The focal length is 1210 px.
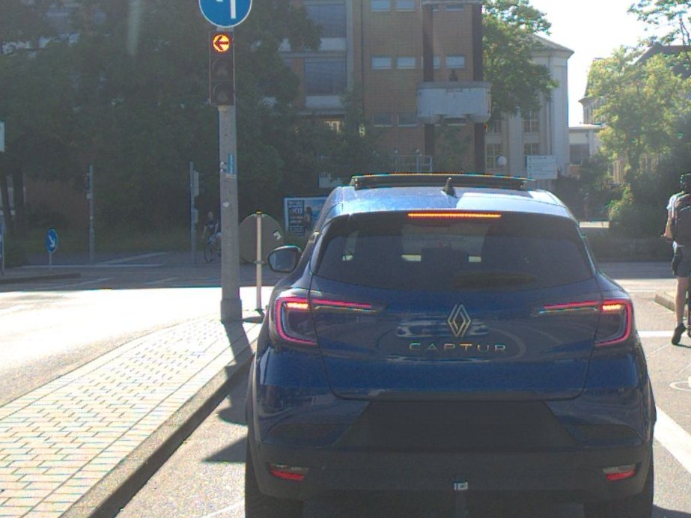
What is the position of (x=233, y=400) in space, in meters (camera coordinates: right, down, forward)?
(-0.84, 1.02, 9.33)

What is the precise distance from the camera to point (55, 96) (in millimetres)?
49549

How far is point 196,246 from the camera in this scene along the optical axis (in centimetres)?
4389

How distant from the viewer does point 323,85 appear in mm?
79475

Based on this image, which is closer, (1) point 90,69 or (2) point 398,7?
(1) point 90,69

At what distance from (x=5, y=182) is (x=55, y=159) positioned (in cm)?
722

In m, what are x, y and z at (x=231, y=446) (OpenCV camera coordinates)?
(-0.69, 1.09, 7.54)

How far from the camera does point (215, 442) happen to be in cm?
764

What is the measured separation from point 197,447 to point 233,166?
4604 centimetres

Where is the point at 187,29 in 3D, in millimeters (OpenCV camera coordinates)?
(-6754, -9394, 52190)

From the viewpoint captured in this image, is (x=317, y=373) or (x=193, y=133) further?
(x=193, y=133)

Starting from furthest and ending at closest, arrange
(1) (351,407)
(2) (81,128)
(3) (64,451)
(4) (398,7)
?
1. (4) (398,7)
2. (2) (81,128)
3. (3) (64,451)
4. (1) (351,407)

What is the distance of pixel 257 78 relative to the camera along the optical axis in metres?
54.8

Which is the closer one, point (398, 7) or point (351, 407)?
point (351, 407)

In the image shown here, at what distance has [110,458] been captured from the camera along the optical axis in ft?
22.1

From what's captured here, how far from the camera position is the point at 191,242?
51.7m

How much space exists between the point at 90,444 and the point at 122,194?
45951 mm

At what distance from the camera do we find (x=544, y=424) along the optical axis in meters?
4.87

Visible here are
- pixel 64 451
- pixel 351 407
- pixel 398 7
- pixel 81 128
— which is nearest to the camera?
pixel 351 407

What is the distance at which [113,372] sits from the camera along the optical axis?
9.87 metres

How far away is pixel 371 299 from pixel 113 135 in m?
47.1

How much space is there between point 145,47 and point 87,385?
1683 inches

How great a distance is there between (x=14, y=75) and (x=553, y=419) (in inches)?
1842
